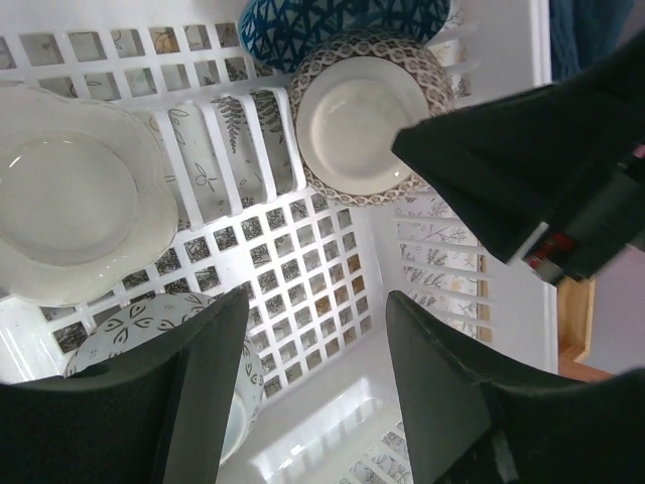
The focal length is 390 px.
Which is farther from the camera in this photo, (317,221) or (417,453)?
(317,221)

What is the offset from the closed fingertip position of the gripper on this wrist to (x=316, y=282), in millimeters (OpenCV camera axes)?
(-2, 8, 156)

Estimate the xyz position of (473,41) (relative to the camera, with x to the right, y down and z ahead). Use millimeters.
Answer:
(86, -120, 225)

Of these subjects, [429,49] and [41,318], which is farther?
[429,49]

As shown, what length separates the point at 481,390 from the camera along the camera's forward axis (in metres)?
0.063

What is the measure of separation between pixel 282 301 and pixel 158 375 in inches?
8.49

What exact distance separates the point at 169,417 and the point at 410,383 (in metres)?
0.066

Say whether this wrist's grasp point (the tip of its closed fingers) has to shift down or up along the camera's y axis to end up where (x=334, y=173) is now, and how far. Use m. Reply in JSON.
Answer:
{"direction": "up", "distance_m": 0.060}

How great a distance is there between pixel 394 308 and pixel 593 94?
3.74 inches

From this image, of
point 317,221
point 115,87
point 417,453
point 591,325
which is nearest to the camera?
point 417,453

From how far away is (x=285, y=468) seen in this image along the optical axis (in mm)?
271

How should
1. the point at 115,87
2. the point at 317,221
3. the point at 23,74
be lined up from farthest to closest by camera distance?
the point at 317,221
the point at 115,87
the point at 23,74

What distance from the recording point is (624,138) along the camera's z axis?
12.2 cm

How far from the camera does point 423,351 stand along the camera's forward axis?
9.8 cm

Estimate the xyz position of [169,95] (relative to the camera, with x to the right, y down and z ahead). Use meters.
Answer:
(-0.089, -0.088, 0.223)

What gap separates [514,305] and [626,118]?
175mm

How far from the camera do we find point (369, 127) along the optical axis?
0.208 metres

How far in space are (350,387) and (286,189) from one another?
0.540 feet

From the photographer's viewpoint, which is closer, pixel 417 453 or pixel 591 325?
pixel 417 453

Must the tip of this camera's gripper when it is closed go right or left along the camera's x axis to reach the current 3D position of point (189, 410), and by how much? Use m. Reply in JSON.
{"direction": "left", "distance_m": 0.026}

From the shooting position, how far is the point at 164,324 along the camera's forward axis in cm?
20.1

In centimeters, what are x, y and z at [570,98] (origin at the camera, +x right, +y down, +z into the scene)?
(8.3, -5.1, 13.0)

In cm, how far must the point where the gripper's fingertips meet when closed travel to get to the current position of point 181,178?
9.1

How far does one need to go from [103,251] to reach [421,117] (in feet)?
0.540

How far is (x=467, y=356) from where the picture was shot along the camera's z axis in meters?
0.084

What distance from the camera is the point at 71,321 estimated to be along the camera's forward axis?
0.205m

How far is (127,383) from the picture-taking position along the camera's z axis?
6.3 centimetres
